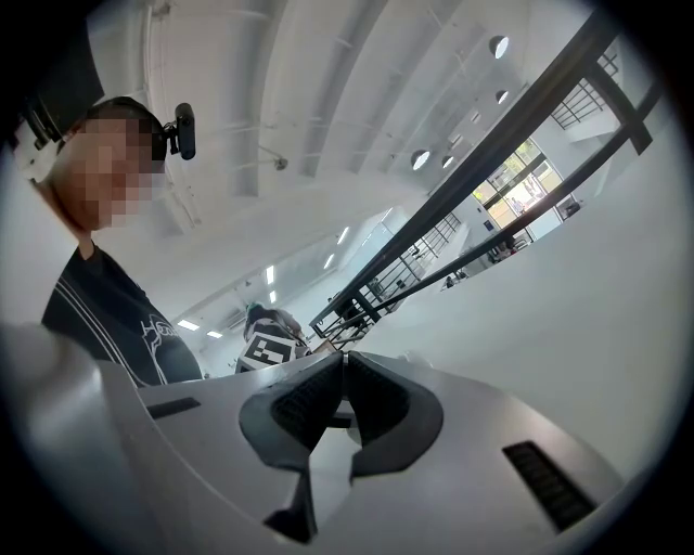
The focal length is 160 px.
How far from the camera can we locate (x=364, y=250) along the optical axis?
6791mm

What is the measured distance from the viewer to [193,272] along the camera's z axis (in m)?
2.096

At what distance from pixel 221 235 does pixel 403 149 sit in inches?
225.64

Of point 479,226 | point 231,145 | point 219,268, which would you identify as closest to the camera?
point 231,145

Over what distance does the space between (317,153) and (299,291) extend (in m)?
5.491

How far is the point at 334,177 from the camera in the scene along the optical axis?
4101mm

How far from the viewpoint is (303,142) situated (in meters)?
2.688

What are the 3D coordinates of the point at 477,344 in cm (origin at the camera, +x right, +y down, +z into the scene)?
(21.5, 11.3, 21.5)

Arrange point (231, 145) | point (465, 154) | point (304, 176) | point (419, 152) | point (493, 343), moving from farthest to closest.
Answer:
point (465, 154)
point (304, 176)
point (419, 152)
point (231, 145)
point (493, 343)

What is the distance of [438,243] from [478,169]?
5.641 m

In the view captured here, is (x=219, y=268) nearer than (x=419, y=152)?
Yes

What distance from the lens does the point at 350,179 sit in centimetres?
443.9

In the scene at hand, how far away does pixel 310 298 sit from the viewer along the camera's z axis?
6815 millimetres

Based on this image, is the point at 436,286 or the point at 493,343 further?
the point at 436,286

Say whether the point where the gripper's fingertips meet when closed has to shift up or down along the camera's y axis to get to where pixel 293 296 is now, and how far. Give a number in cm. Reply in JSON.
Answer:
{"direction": "down", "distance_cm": 87.8}

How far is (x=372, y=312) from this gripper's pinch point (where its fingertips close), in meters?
1.017

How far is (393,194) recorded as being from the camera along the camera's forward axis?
5219 millimetres

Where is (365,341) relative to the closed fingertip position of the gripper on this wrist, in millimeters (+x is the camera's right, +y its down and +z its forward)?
(91, 238, 576)

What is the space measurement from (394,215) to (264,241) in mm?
4836

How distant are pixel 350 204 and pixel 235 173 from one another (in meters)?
2.825

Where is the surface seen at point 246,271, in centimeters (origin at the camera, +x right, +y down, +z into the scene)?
(-173.7, -6.7, 259.3)

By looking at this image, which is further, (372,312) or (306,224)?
(306,224)

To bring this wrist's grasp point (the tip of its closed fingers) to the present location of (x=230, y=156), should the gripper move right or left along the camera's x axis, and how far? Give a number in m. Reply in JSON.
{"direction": "left", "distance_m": 1.807}

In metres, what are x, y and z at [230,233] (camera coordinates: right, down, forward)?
(-2.114, -0.762, 2.572)

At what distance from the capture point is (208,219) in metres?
2.348

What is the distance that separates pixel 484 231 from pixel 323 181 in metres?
6.771

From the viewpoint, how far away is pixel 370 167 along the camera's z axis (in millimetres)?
4689
